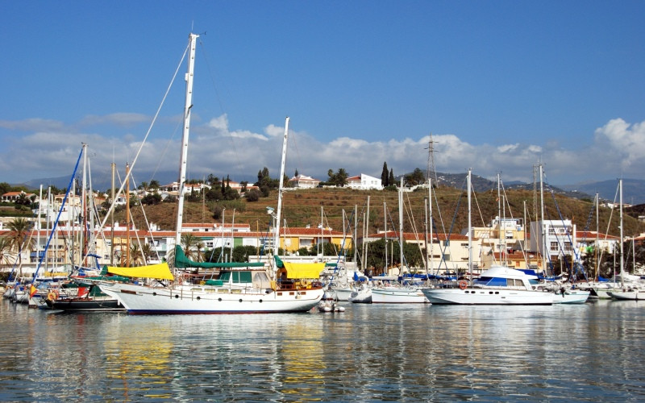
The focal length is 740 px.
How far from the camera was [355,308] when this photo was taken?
192ft

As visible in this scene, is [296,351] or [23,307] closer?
[296,351]

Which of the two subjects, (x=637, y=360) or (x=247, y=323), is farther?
(x=247, y=323)

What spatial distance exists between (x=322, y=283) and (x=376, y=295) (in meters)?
5.54

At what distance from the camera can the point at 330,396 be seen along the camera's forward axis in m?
20.7

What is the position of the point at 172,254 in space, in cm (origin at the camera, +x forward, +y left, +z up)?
(4878, 994, -349)

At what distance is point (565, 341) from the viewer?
114ft

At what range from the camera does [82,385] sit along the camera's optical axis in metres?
22.1

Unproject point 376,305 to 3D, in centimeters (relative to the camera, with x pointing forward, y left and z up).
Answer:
(6369, -463, -894)

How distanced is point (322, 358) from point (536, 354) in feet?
28.8

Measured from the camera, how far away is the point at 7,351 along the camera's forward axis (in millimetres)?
30234

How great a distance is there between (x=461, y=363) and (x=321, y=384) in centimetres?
692

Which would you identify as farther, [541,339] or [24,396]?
[541,339]

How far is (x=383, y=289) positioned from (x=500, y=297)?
10.3 m

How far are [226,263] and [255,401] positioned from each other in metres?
30.5

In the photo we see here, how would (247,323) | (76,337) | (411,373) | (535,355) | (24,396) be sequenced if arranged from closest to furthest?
(24,396), (411,373), (535,355), (76,337), (247,323)

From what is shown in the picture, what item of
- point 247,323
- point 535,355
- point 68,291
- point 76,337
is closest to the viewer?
point 535,355

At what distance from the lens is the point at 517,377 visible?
23.8 m

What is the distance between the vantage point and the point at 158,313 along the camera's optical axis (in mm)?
47719

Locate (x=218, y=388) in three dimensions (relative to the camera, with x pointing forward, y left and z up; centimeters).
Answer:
(2175, 305, -550)

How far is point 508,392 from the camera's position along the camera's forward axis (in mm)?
21219

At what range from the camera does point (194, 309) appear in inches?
1877

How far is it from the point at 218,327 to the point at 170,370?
14.7m
